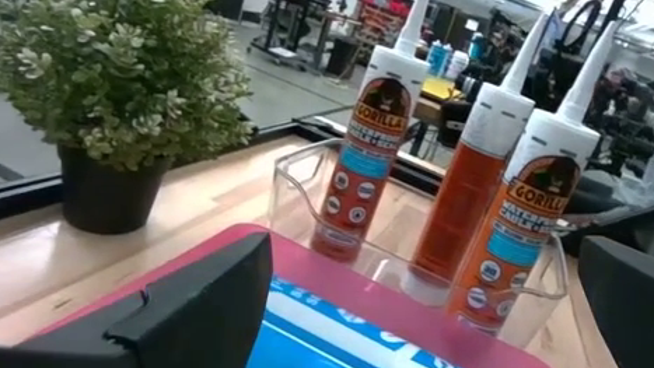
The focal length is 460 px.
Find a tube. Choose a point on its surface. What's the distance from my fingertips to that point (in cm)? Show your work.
Where the fingertips would meet: pixel (437, 259), depth ≈ 11.0 cm
Tube: pixel (397, 70), depth ≈ 36.8 cm
Forward = object depth - fingertip depth = 36.8 - 11.0 = 25.8 cm
Right of the fingertips ≈ -0.9 cm
Down from the fingertips ≈ -10.8 cm
Straight-line distance = sqrt(forward^2 + right^2 + down^2) = sqrt(25.8^2 + (-0.9)^2 + (-10.8)^2) = 28.0 cm
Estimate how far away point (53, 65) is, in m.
0.287
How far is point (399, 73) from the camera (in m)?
0.368
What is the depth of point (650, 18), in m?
4.817
